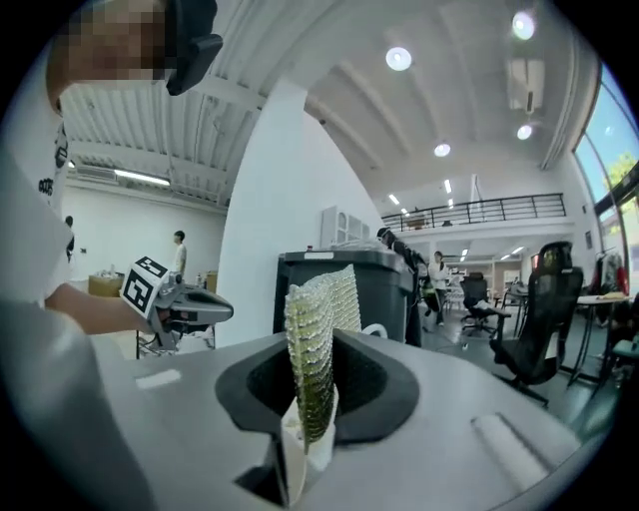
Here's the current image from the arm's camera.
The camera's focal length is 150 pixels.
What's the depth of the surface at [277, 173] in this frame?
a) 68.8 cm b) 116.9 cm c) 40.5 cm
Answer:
a
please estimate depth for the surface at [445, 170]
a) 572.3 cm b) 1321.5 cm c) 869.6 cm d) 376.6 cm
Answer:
d
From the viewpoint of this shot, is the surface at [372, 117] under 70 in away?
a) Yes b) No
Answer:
b
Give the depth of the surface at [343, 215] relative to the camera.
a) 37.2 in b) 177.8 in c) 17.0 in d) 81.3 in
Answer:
d
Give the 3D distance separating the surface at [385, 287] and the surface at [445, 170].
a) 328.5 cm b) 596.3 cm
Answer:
b
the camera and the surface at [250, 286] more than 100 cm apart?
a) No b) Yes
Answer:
a
